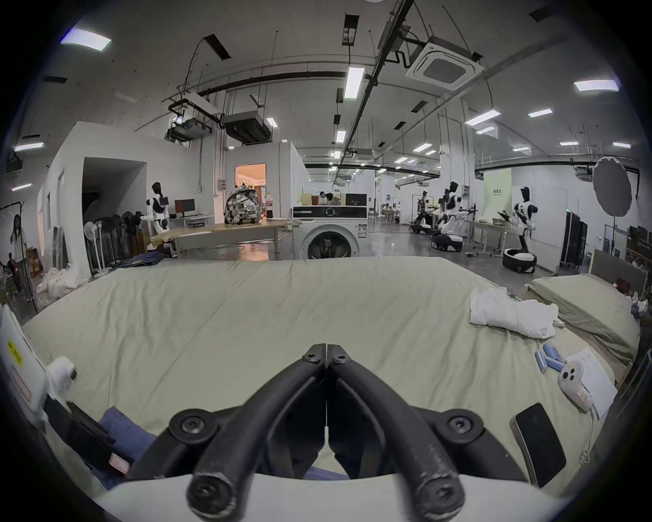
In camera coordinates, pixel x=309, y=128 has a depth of 6.70 meters.
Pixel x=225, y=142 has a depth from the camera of 5.33 meters.
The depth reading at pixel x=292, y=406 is 0.07 meters.
